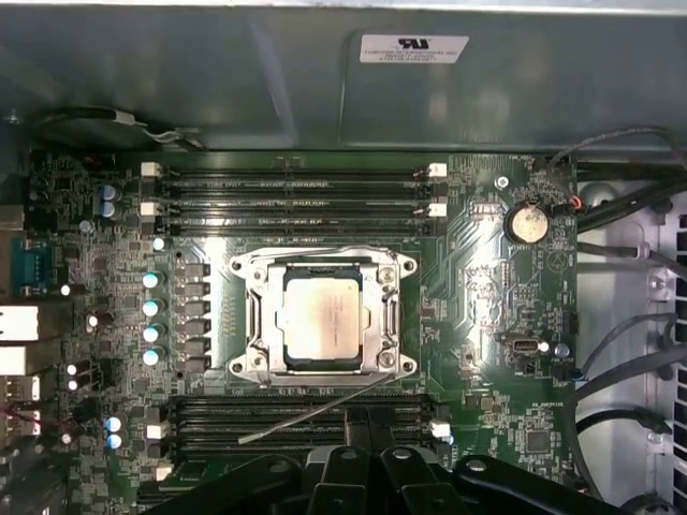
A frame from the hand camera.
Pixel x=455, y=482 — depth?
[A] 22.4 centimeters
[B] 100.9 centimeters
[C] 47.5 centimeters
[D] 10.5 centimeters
[D]
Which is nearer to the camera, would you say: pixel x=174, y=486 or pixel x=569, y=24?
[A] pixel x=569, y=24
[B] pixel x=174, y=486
[A]
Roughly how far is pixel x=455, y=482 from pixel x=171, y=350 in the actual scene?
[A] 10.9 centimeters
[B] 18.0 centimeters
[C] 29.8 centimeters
[B]
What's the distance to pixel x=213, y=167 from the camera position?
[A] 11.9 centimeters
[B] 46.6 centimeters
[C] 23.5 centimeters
[C]
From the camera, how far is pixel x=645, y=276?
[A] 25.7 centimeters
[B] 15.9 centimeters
[A]
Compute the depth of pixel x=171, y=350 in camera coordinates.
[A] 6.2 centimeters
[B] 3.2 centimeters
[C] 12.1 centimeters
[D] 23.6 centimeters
[D]
